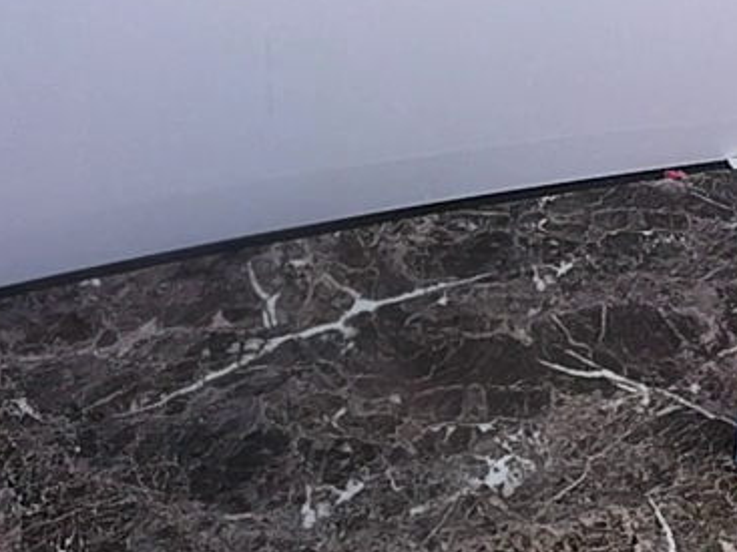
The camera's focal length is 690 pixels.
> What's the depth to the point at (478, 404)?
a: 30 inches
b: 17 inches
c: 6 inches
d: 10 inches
b
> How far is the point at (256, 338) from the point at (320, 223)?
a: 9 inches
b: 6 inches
b
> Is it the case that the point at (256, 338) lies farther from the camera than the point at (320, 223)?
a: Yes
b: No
b
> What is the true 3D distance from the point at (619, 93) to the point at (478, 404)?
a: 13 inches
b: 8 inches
a
